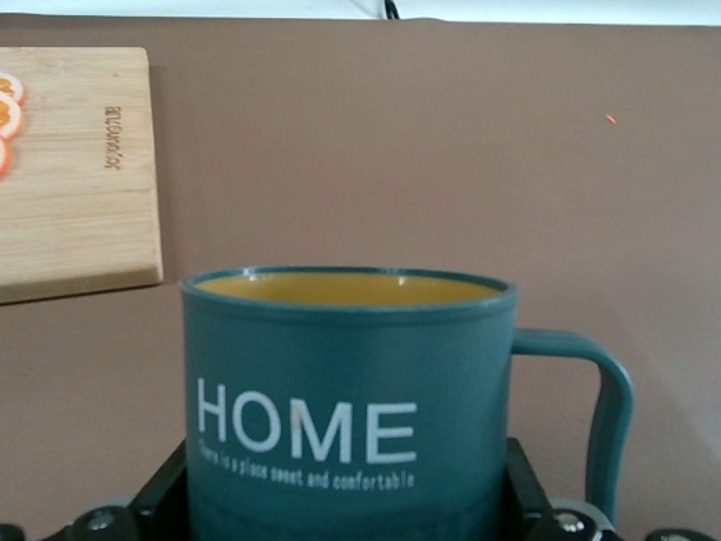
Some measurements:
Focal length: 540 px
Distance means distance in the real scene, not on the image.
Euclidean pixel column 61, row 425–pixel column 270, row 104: 29.1 cm
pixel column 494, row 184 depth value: 41.7 cm
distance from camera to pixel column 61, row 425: 25.6 cm
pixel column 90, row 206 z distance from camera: 32.4 cm
